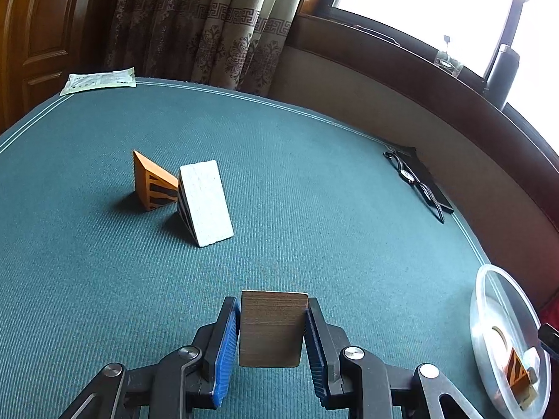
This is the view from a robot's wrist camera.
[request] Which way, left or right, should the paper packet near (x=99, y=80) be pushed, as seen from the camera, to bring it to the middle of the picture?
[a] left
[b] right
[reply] b
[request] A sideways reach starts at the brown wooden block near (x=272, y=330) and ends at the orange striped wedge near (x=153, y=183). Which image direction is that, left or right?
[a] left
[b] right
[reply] a
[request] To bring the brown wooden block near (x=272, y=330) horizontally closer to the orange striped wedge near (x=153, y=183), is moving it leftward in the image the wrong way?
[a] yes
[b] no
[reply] b
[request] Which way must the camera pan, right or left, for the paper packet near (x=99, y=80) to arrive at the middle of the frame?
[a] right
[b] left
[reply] b
